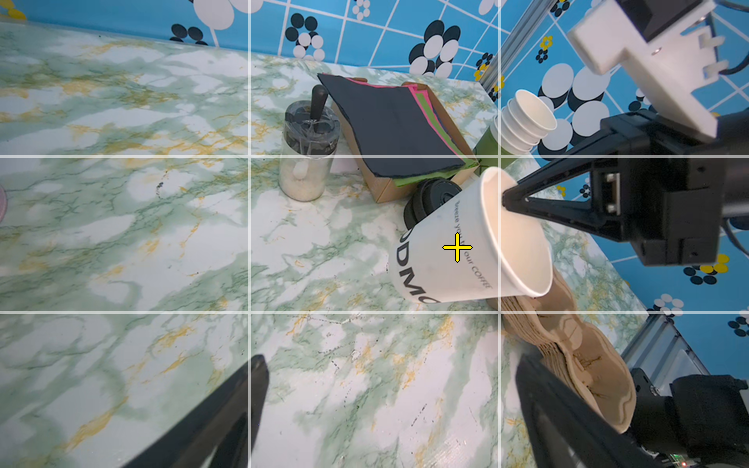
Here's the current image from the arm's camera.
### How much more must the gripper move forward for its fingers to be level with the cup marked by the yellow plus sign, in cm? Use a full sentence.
For the fingertips to be even with the cup marked by the yellow plus sign, the arm must advance 8.5 cm.

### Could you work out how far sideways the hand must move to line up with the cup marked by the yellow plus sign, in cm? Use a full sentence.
The lateral offset of the cup marked by the yellow plus sign from the gripper fingertips is 4.6 cm to the right.

